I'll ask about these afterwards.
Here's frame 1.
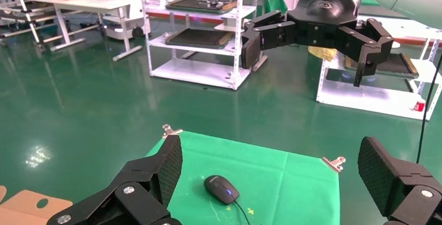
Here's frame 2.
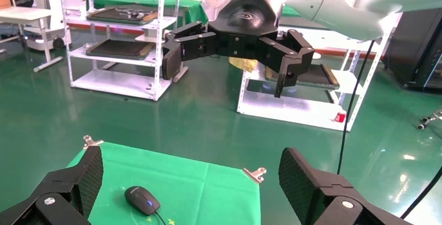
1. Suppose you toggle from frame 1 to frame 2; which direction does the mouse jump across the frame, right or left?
left
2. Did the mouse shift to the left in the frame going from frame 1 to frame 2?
yes
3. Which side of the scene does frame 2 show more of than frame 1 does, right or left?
right
